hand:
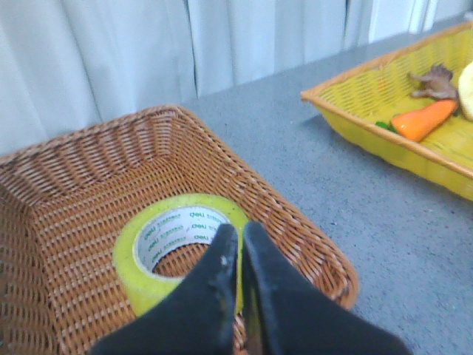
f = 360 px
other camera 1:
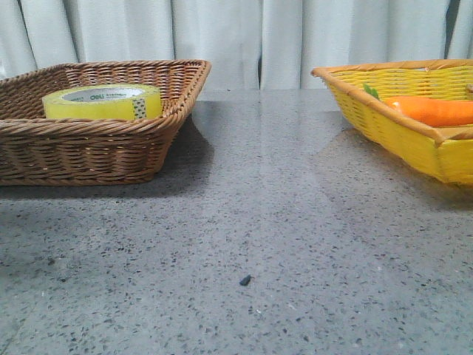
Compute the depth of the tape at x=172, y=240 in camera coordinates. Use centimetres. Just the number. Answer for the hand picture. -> 34.0
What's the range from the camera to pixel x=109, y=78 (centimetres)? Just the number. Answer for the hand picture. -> 56.4
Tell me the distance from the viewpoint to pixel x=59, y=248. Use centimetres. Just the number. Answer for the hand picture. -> 36.1
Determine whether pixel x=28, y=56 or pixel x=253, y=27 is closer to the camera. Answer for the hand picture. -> pixel x=28, y=56
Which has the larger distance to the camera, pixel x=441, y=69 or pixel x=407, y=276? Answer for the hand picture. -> pixel x=441, y=69
